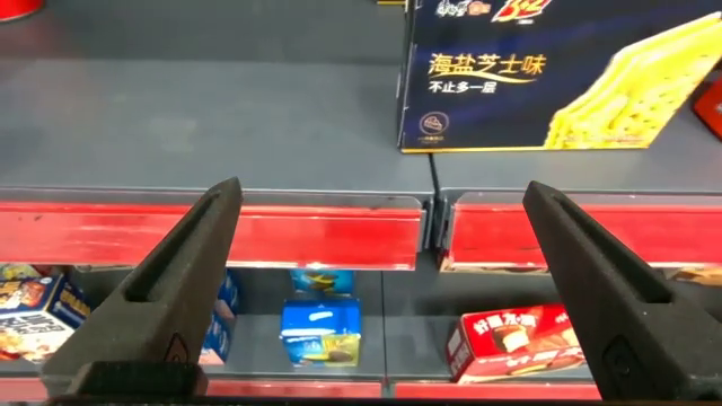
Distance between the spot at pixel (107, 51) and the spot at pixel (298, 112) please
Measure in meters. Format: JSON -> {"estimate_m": 0.189}
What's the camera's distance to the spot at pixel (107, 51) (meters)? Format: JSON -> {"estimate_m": 0.311}
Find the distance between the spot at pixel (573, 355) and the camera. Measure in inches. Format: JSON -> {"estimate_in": 18.9}
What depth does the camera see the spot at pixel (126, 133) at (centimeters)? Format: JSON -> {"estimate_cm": 24.4}
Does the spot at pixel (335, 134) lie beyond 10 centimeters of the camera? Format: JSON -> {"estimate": true}
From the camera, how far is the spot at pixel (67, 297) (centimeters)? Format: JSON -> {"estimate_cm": 46.4}
